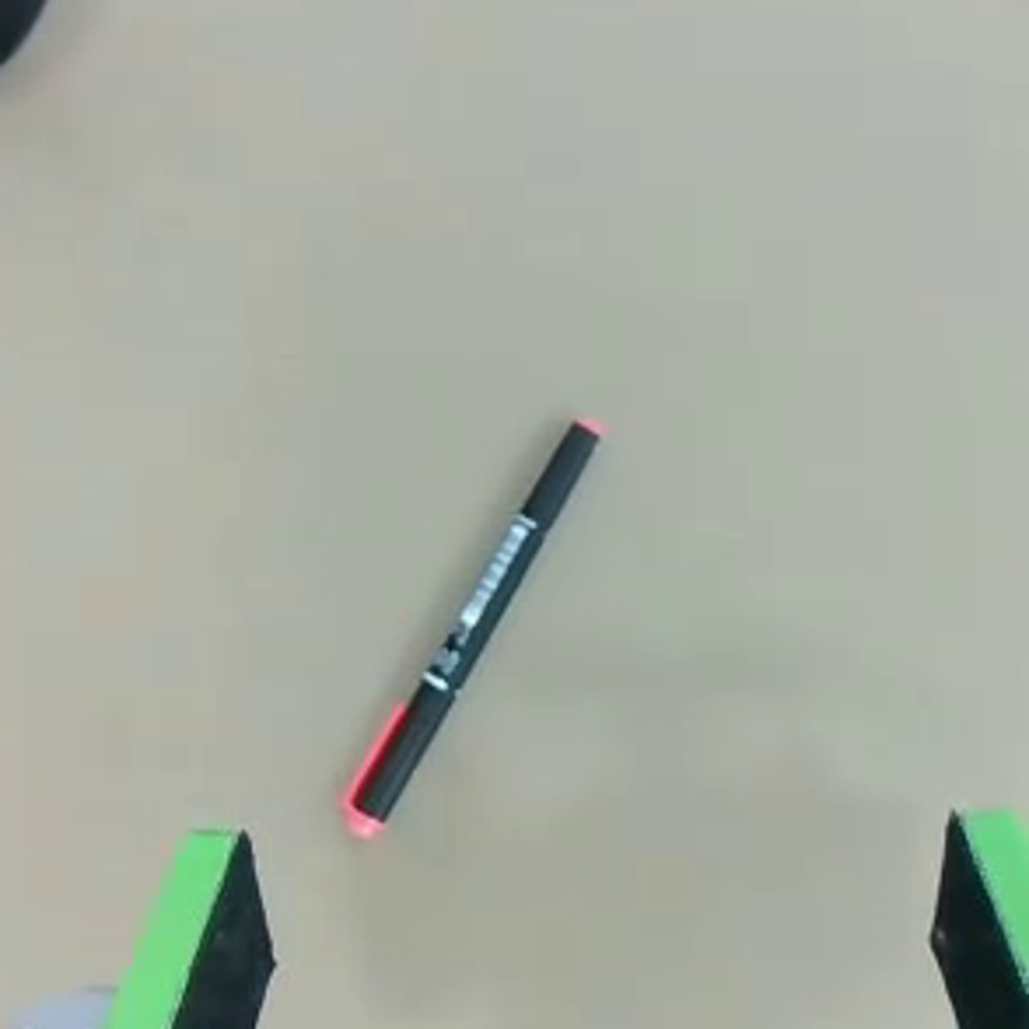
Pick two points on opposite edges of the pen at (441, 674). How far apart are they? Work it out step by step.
Actual size ≈ 13.5 cm
Endpoints: (352, 830), (588, 421)
Size in pixels = √((588 - 352)² + (830 - 421)²) = 472 px
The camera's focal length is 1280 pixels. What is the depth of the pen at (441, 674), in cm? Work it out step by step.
Depth = focal length × actual size / size in pixels = 1280 × 13.5 / 472 = 36.6 cm
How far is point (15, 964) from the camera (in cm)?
33.3
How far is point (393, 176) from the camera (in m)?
0.37
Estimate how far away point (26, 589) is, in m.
0.34
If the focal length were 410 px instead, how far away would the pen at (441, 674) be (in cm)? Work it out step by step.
Depth = focal length × actual size / size in pixels = 410 × 13.5 / 472 = 11.7 cm
